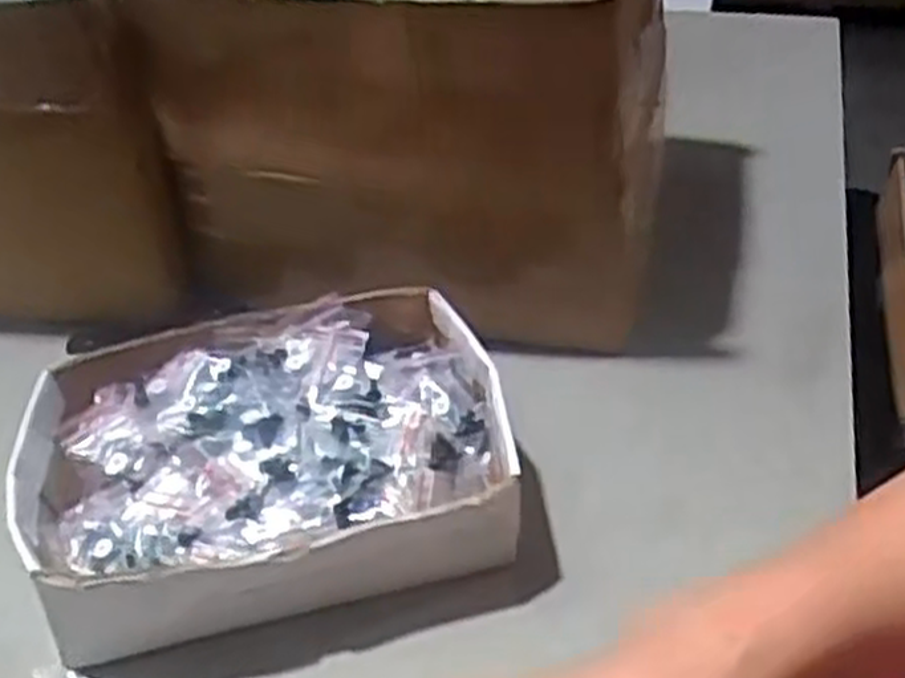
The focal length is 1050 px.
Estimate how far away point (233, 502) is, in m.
0.544
